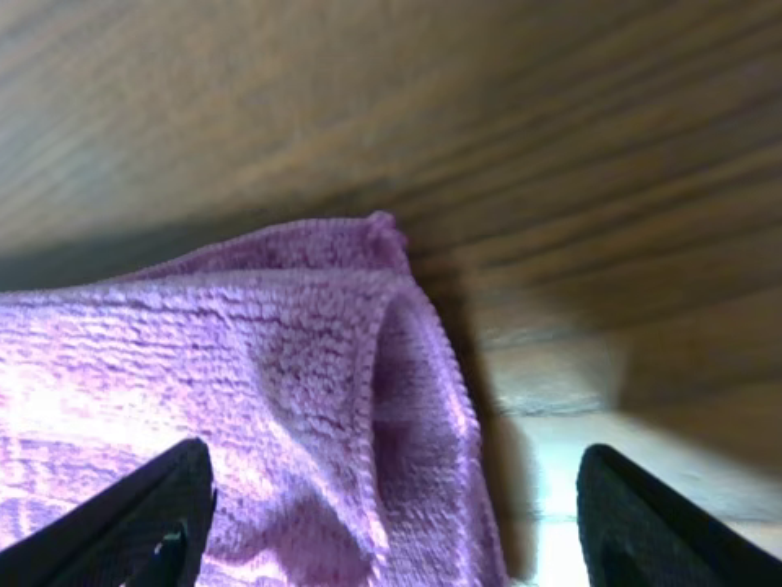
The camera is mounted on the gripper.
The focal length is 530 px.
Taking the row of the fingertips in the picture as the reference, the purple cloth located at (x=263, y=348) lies above it.
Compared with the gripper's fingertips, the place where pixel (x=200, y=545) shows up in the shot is lower.
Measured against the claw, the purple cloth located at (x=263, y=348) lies left.
